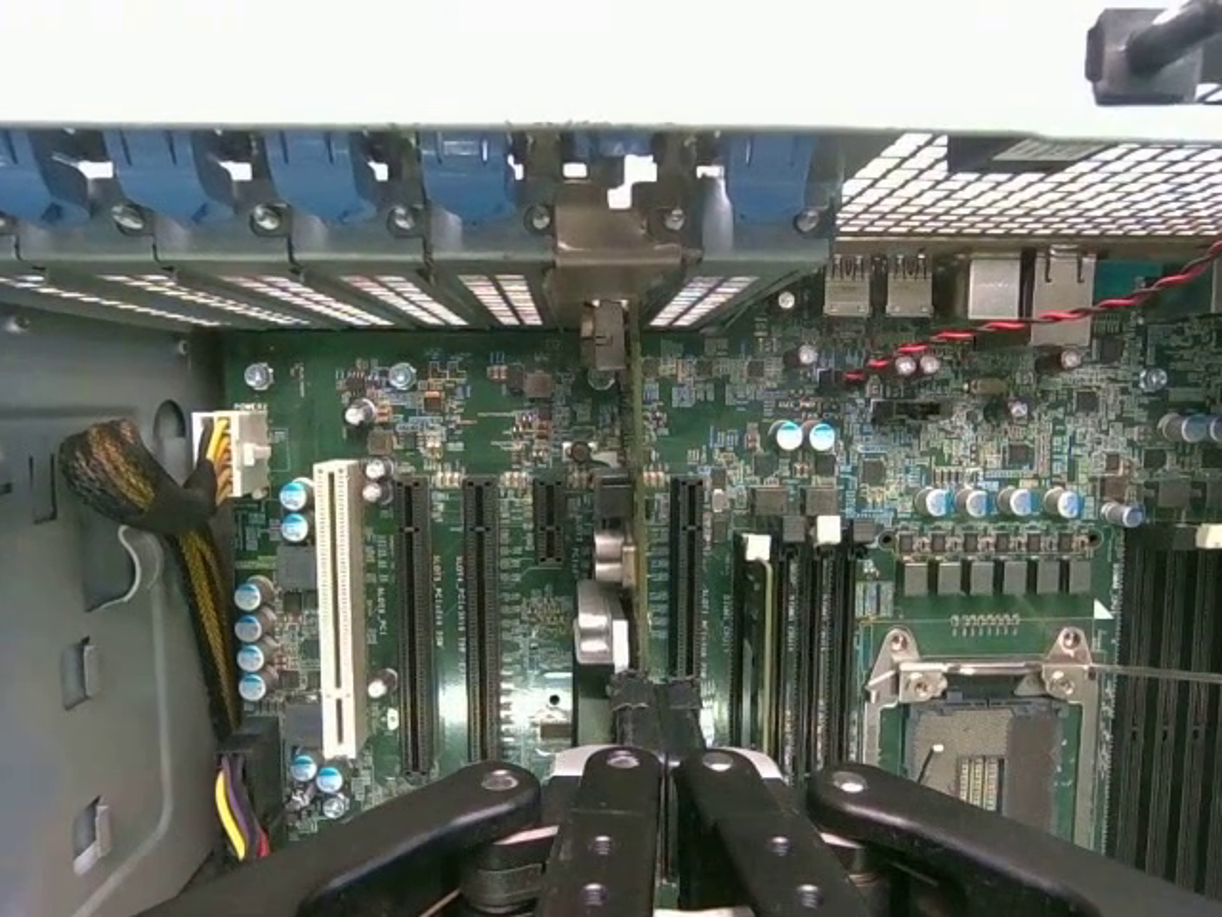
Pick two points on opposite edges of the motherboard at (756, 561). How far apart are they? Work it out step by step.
Physical size ~ 27.5 cm
Endpoints: (236, 553), (1125, 568)
Size in the image = sqrt((1125 - 236)**2 + (568 - 553)**2) = 889 px
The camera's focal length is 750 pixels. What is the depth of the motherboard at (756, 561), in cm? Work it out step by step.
Distance from the camera = focal length * physical size / size in the image = 750 * 27.5 / 889 = 23.2 cm
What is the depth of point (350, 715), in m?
0.216
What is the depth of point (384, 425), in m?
0.223
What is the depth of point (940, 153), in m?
0.128
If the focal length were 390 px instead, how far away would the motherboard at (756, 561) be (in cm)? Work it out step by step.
Distance from the camera = focal length * physical size / size in the image = 390 * 27.5 / 889 = 12.1 cm
